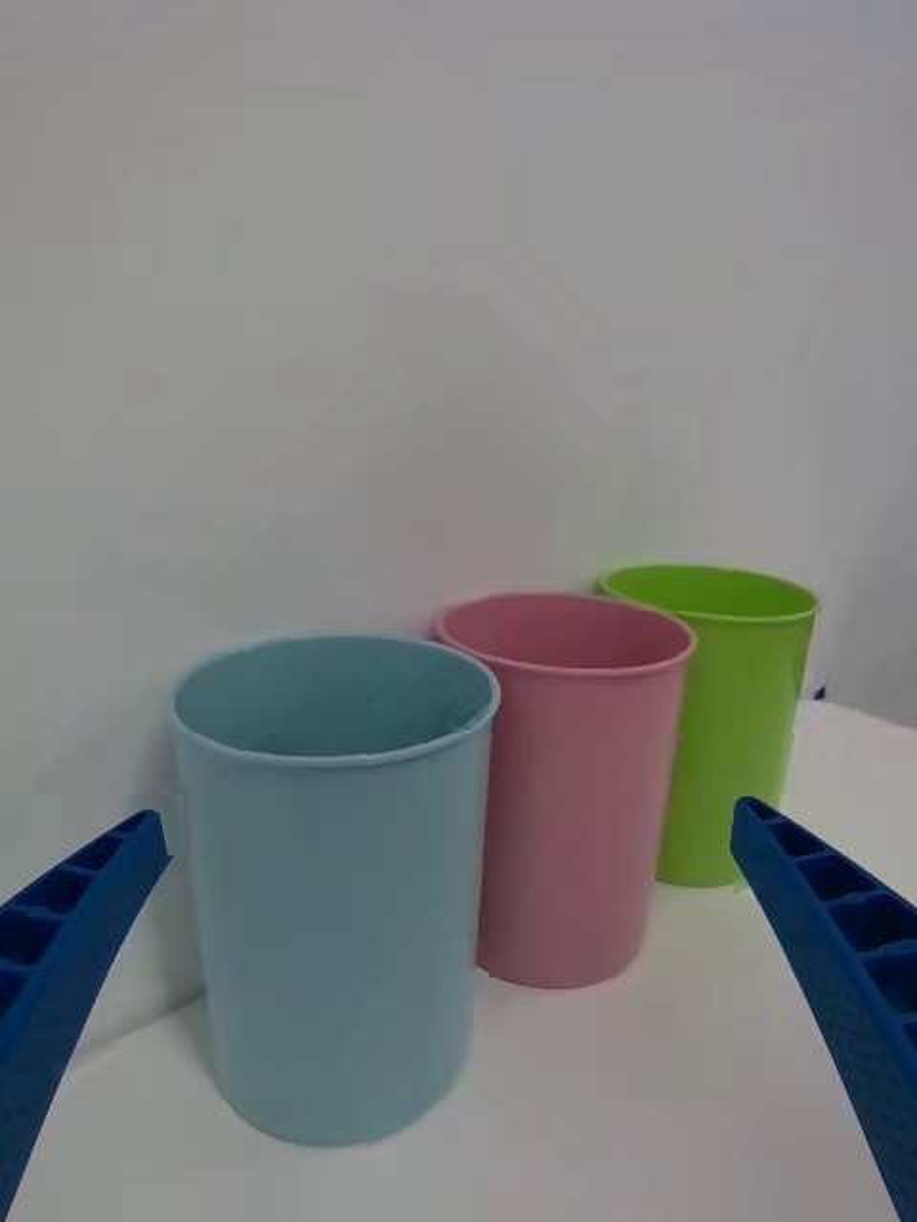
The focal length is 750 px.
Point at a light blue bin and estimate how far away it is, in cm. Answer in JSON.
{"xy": [339, 829], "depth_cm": 31.8}
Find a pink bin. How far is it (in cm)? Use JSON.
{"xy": [587, 722], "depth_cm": 42.0}
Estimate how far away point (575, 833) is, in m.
0.444
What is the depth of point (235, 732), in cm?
42.1
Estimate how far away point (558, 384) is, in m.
0.542
